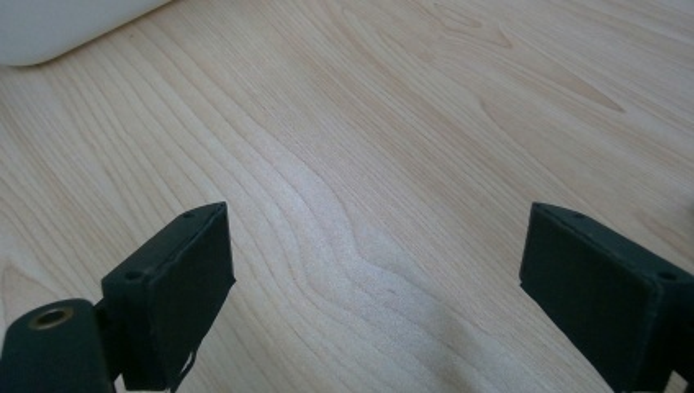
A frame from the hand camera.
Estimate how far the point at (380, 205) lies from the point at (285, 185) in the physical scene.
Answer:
0.048 m
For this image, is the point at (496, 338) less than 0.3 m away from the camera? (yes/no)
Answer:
Yes
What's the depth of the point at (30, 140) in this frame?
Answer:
0.196 m
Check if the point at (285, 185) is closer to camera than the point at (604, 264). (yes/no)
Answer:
No
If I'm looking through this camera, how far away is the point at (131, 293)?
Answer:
0.062 m
